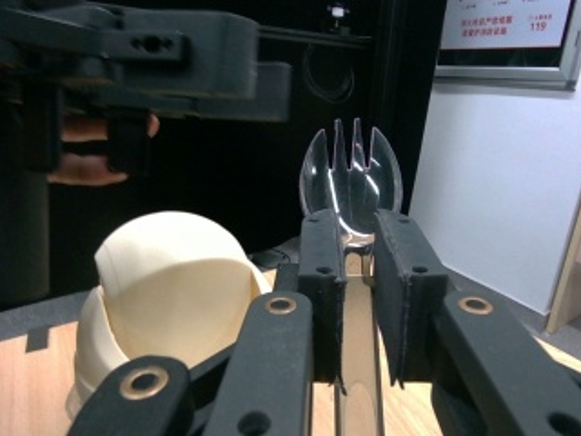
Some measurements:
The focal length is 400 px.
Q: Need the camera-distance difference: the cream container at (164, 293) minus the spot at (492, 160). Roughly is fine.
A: -1.3 meters
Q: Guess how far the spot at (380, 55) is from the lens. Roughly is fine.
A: 1.5 meters
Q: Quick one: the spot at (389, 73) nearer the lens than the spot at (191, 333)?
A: No
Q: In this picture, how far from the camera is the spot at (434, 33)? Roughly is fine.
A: 1.4 meters
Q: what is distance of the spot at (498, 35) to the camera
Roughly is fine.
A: 1.4 meters
